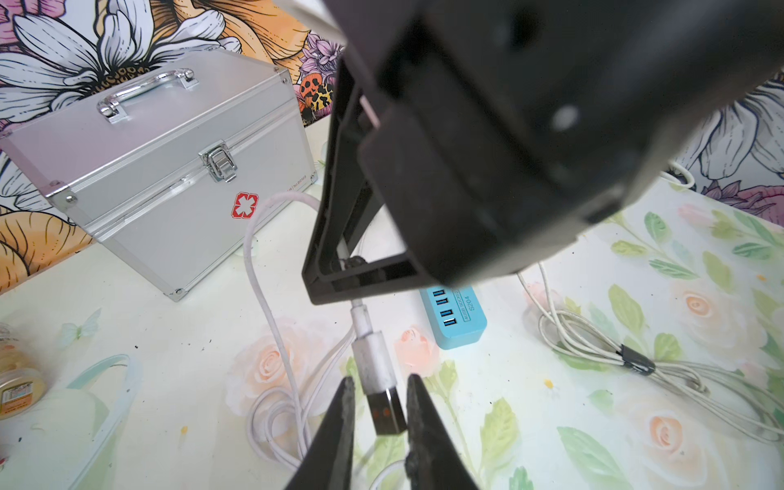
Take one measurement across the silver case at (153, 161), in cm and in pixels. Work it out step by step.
True size: about 24.6 cm
Edges: (81, 226), (265, 63)
Size in pixels = sqrt((265 - 81)^2 + (226 - 63)^2) = 246 px
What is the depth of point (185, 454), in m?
0.249
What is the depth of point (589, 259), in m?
0.355
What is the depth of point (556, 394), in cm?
26.7
